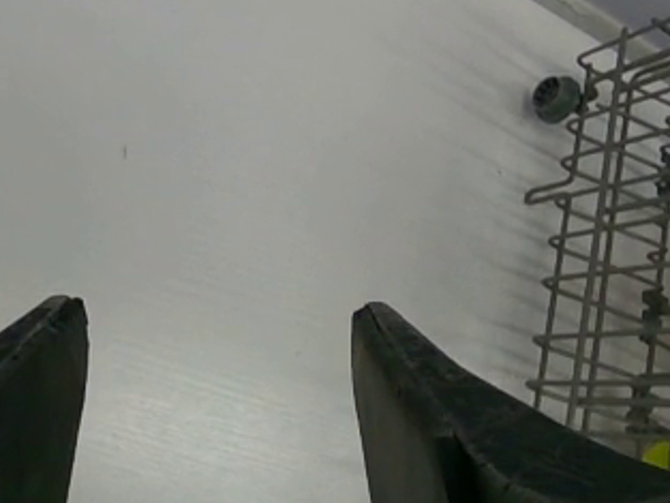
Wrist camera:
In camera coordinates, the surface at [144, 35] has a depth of 45.5 centimetres.
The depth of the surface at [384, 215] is 53.6 centimetres.
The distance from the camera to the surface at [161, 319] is 43.7 centimetres.
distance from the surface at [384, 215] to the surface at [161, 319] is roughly 16.8 centimetres
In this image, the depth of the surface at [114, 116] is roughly 43.8 centimetres.
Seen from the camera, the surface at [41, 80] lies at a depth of 41.6 centimetres.
